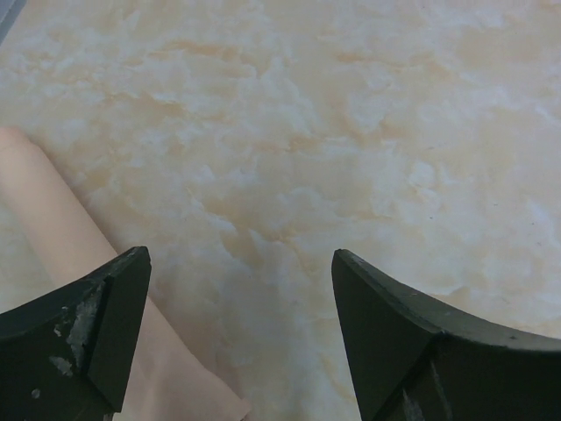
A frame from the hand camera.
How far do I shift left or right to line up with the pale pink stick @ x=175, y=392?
2.7 cm to the left
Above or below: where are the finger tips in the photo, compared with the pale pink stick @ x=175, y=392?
above
